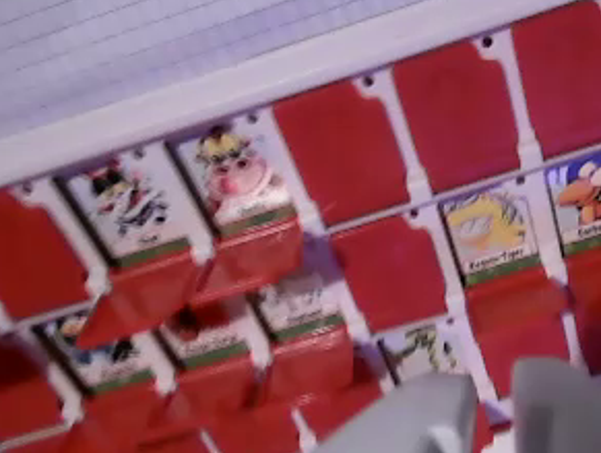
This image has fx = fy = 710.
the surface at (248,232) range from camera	20.6 cm
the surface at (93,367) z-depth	23.3 cm
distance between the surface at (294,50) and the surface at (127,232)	7.1 cm
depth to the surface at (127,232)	21.1 cm
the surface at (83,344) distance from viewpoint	18.5 cm
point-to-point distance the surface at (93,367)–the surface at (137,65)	9.8 cm
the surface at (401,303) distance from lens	20.9 cm
